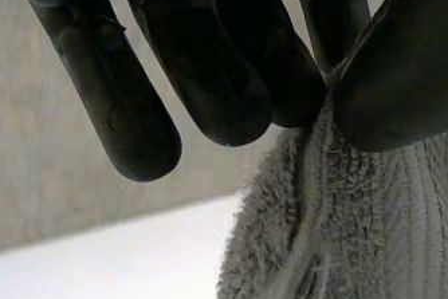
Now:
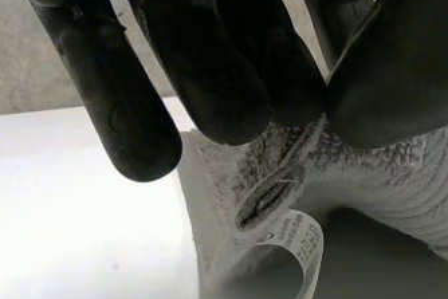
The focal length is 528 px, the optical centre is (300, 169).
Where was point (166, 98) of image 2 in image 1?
[172, 210]
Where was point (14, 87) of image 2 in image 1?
[26, 221]
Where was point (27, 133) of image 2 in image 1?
[39, 271]
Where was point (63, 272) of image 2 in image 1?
out of view
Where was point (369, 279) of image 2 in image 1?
out of view
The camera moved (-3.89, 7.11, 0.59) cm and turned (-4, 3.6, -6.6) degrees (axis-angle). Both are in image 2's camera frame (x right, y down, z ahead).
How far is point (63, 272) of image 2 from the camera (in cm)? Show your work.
Match in image 1: out of view, so can't triangulate
Depth ≈ 28.0 cm
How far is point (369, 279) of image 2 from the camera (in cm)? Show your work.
Match in image 1: out of view, so can't triangulate
Depth ≈ 26.8 cm
